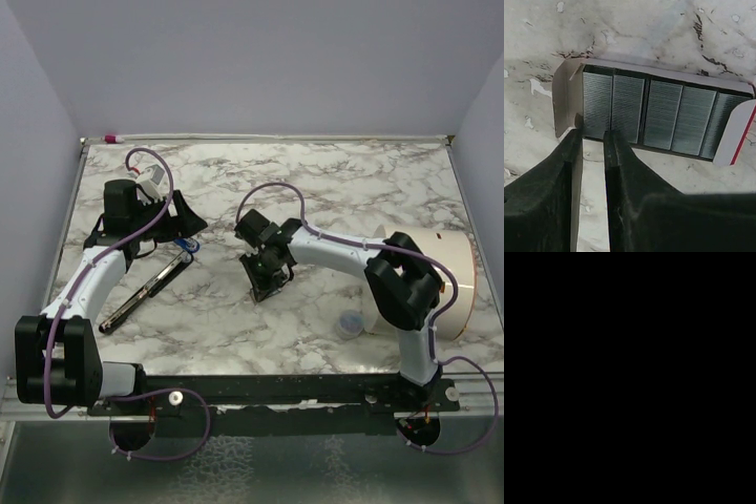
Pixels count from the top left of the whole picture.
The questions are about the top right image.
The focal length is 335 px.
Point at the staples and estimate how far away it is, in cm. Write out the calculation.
Position in the image: (663, 113)
Endpoints: (646, 112), (675, 117)
Size in the image = √((675 − 646)² + (117 − 112)²) = 29 px
True size ≈ 1.2 cm
Distance = focal length × true size / size in the image = 335 × 1.2 / 29 = 13.9 cm
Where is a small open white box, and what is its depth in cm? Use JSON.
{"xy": [563, 93], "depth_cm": 14.9}
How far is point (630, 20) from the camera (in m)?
0.126
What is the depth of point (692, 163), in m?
0.164
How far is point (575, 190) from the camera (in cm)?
11.4
